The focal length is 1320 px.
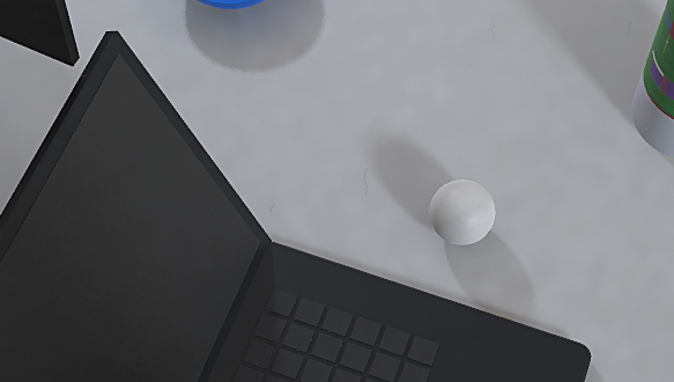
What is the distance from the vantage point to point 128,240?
742mm

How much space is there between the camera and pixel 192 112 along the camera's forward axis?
0.932m

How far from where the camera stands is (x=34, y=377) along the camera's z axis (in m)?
0.683

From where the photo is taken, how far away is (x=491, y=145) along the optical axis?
0.921m

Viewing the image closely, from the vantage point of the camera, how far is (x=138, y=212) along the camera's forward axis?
2.453 ft

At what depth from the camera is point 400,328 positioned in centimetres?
83.4

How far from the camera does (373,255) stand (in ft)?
2.870

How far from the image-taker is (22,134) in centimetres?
92.1
